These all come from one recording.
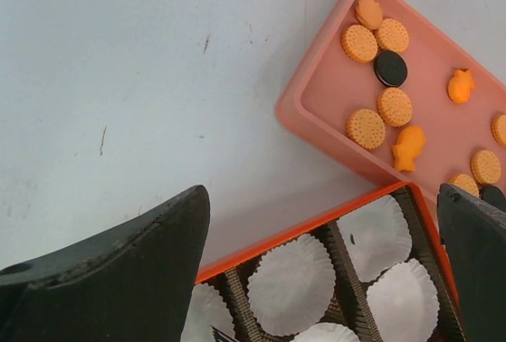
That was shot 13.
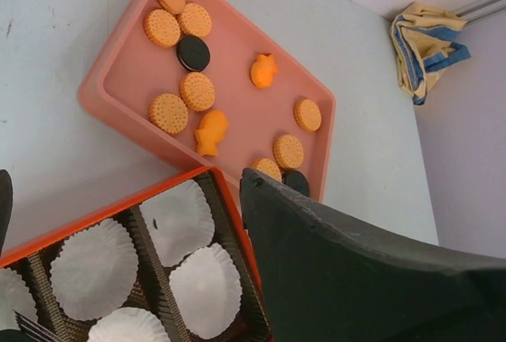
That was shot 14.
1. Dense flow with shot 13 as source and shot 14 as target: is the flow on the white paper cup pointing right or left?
Left.
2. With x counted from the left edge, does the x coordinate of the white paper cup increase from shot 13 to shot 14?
No.
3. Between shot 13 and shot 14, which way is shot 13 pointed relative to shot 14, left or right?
Left.
